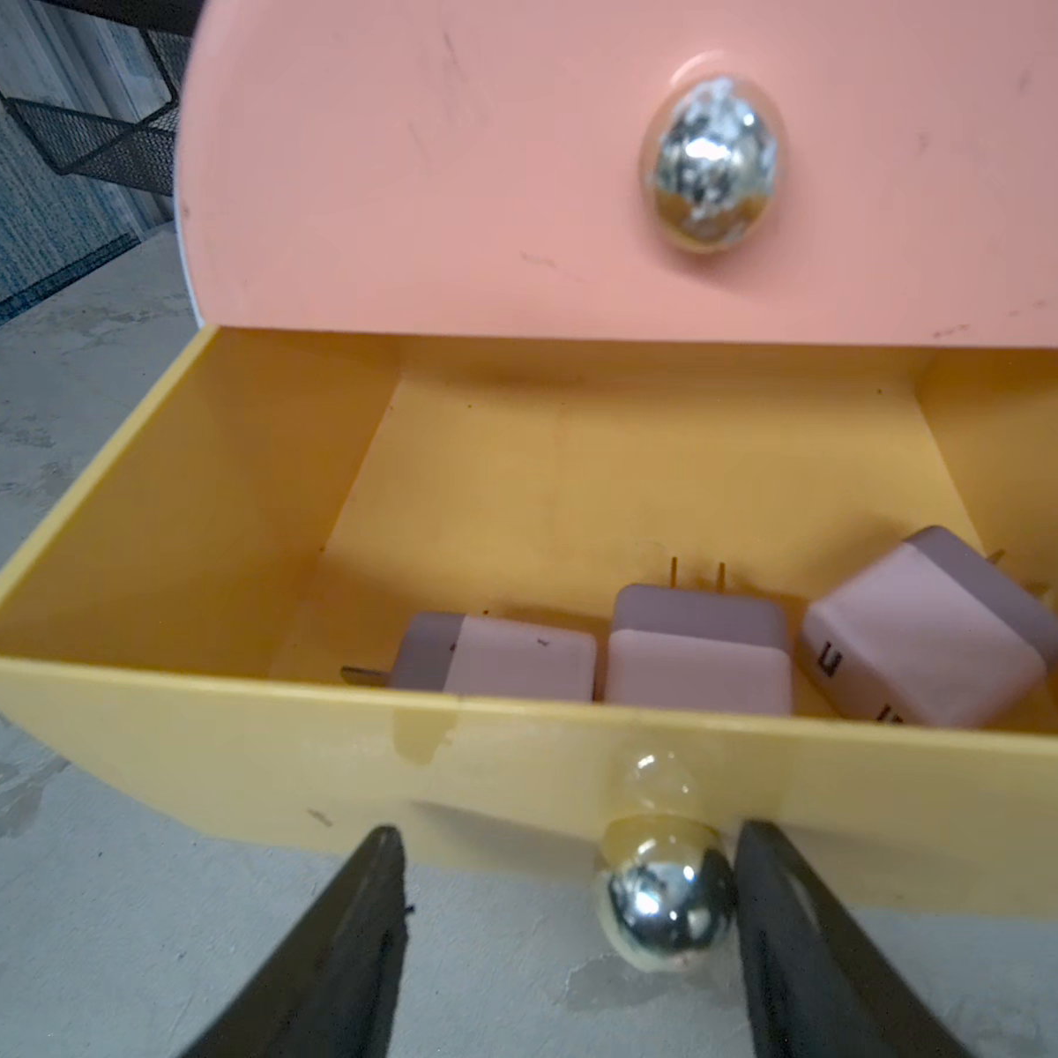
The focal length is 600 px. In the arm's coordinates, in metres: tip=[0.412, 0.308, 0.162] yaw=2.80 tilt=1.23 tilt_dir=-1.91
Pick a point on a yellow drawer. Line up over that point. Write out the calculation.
Yellow drawer: pixel (332, 482)
Where the gripper would land: (584, 1005)
Error right in the picture ≈ -0.076 m
Error up in the picture ≈ 0.108 m
Picture right, in the arm's axes = (cos(yaw), sin(yaw)) = (cos(2.80), sin(2.80)) = (-0.942, 0.335)
Picture up, in the arm's axes = (-sin(yaw), cos(yaw)) = (-0.335, -0.942)
Move = error right × picture right + error up × picture up = -0.076 × (-0.942, 0.335) + 0.108 × (-0.335, -0.942) = (0.035, -0.127) m
Goal = tip + move = (0.412, 0.308) + (0.035, -0.127) = (0.447, 0.181) m
Length of the move = √(0.035² + (-0.127)²) = 0.132 m
Already lined up (within 0.02 m)? 0.132 ≥ 0.02, so no
